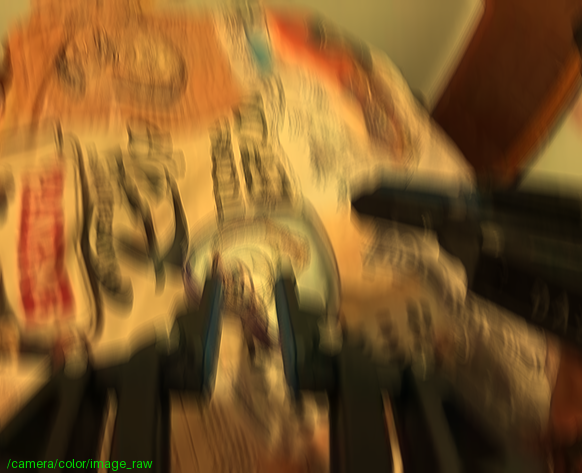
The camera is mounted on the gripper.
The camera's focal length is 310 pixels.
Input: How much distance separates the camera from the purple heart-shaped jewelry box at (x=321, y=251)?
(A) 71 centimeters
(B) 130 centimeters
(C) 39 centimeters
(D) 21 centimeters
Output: (D) 21 centimeters
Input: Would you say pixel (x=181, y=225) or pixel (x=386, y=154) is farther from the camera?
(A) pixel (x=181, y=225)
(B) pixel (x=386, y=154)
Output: (B) pixel (x=386, y=154)
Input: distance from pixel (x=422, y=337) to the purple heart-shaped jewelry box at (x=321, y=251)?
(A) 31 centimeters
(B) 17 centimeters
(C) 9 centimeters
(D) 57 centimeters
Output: (C) 9 centimeters
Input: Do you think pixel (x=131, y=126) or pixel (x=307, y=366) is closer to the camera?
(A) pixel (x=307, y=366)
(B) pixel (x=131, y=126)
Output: (A) pixel (x=307, y=366)
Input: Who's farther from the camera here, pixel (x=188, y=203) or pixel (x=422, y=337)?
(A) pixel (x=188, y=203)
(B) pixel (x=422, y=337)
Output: (A) pixel (x=188, y=203)
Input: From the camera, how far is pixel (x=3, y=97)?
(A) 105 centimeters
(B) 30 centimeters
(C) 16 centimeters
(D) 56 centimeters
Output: (B) 30 centimeters
